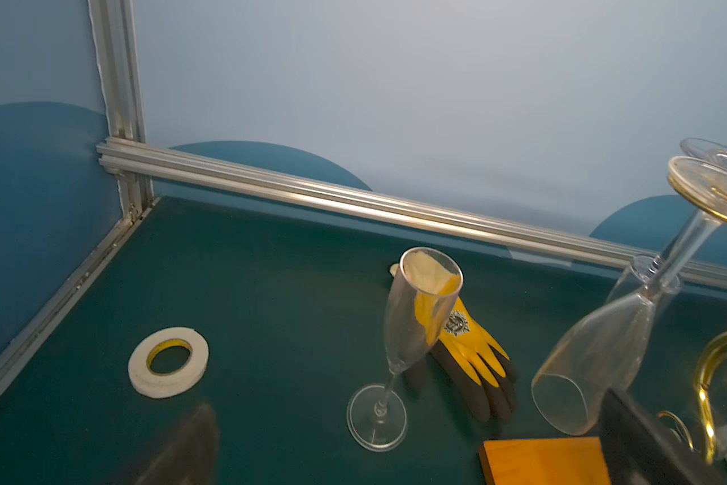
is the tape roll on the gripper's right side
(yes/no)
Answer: no
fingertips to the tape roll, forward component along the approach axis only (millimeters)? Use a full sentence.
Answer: The forward distance from the fingertips along the approach axis to the tape roll is 201 mm.
